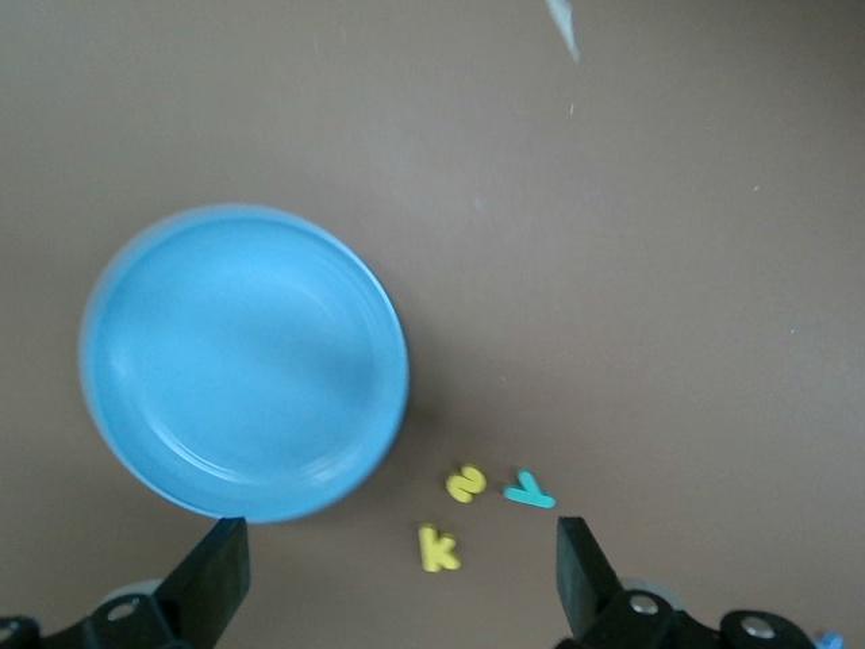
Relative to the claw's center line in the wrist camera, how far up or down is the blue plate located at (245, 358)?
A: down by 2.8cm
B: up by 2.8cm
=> B
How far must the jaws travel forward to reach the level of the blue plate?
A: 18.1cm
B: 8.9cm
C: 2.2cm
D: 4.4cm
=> A
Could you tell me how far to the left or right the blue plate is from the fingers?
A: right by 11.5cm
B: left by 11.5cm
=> B
